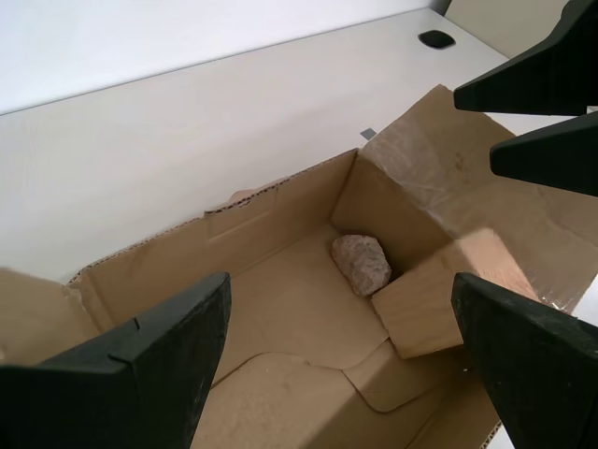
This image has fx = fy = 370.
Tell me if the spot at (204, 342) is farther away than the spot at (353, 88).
No.
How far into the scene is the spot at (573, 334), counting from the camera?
Approx. 6.7 cm.
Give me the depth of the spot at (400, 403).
Approx. 29.1 cm.
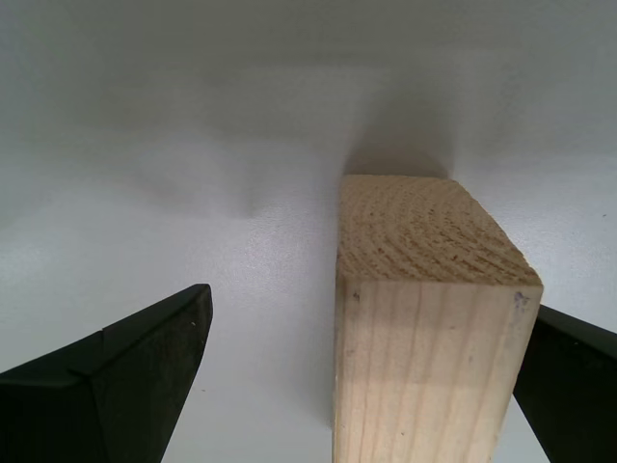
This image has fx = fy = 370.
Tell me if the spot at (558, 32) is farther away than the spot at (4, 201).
No.
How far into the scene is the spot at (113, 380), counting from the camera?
Approx. 6.6 cm.
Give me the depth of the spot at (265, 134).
Approx. 11.8 cm.
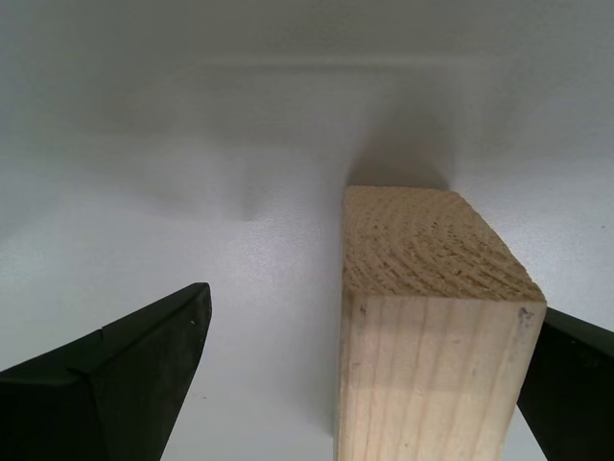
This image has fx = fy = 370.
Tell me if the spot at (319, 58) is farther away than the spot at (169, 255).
No.
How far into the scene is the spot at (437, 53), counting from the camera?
Approx. 10.5 cm.
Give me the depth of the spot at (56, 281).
Approx. 14.8 cm.
